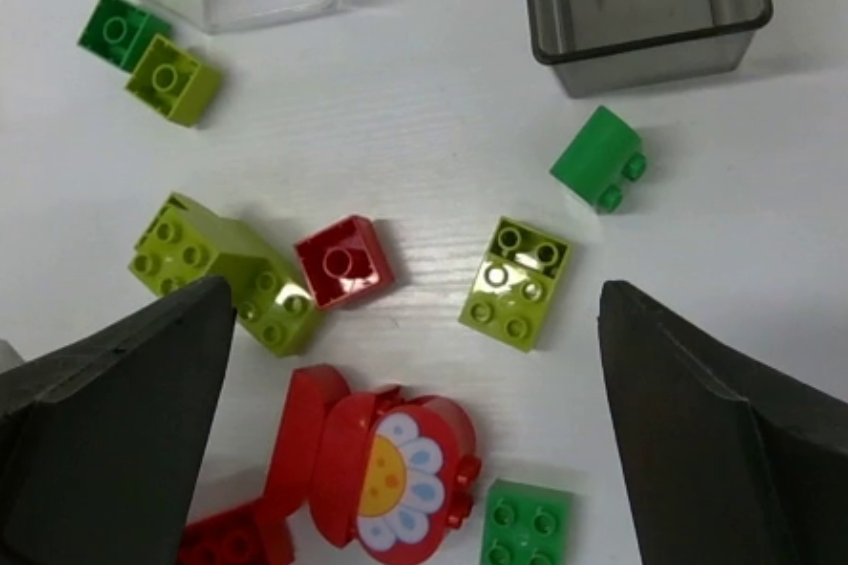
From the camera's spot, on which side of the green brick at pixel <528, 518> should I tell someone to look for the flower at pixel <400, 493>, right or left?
left

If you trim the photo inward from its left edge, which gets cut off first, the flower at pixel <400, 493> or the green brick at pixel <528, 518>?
the flower

